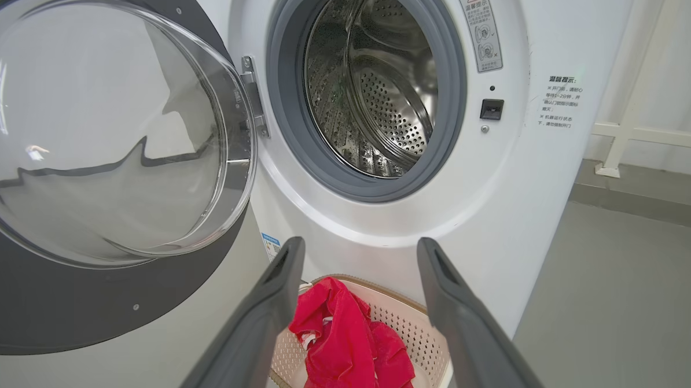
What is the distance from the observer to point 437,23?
0.297m

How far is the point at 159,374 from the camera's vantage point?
0.549m

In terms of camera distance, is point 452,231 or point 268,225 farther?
point 268,225

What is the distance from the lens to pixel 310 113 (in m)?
0.538

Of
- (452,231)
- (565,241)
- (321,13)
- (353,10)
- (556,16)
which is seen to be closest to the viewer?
(556,16)

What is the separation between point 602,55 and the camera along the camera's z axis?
0.738 feet

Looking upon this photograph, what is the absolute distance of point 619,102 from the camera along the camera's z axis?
859mm

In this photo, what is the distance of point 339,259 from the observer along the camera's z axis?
565 millimetres

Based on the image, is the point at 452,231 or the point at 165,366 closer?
the point at 452,231

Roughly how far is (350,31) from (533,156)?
52.1cm

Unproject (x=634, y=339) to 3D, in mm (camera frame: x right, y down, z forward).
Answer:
(551, 277, 505)

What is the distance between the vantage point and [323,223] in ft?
1.790

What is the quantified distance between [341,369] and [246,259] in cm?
49.9

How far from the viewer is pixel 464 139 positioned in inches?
13.32

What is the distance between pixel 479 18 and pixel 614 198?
3.069 ft

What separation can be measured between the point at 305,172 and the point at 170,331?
490 millimetres

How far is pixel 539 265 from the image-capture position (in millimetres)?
334

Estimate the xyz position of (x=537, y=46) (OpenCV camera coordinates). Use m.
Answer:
(0.169, -0.130, 0.247)

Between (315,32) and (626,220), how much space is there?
40.04 inches

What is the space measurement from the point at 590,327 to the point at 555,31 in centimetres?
59.0

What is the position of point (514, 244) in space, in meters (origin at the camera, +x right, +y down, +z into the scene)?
(0.205, 0.062, 0.341)

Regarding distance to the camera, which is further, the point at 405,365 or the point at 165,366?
the point at 165,366

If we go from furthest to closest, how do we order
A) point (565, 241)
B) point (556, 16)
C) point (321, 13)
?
point (565, 241), point (321, 13), point (556, 16)
